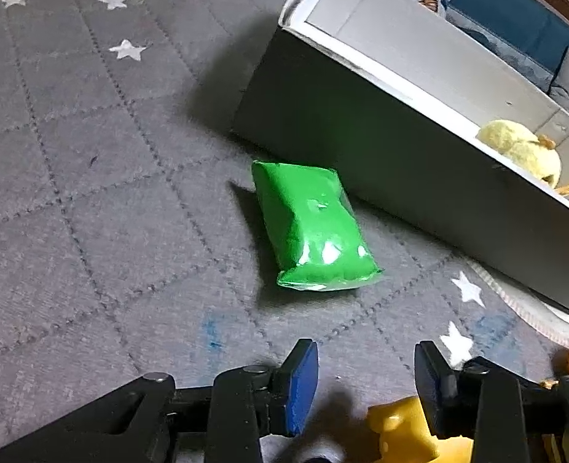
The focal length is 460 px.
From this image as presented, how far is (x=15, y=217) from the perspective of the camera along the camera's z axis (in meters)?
0.170

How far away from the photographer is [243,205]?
225 mm

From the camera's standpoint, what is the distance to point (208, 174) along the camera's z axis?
0.229m

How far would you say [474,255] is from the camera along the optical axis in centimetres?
26.9

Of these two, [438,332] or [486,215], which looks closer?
[438,332]

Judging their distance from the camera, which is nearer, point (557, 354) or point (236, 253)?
point (236, 253)

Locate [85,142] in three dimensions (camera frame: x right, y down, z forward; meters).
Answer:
(-0.100, -0.043, 0.209)

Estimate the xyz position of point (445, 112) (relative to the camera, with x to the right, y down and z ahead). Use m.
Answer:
(0.142, -0.108, 0.383)

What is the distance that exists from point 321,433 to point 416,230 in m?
0.147

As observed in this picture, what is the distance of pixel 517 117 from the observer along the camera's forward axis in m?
0.382

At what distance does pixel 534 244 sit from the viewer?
250 millimetres

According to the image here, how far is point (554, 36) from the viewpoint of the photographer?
1698 mm

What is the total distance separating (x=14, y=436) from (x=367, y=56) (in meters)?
0.376

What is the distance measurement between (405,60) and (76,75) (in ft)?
0.895

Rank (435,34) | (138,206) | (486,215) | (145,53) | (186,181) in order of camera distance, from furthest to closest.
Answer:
(435,34) > (145,53) > (486,215) > (186,181) > (138,206)

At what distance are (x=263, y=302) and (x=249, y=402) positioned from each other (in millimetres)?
106

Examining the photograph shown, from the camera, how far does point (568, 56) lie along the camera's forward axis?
1712 millimetres

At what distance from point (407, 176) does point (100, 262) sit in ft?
0.525

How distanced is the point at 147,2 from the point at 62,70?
11.5 centimetres

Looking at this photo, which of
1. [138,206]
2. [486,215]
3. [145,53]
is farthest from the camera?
[145,53]

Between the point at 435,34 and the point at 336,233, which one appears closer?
the point at 336,233

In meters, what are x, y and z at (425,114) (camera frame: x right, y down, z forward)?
(0.066, -0.057, 0.207)

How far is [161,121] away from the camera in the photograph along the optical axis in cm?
23.9
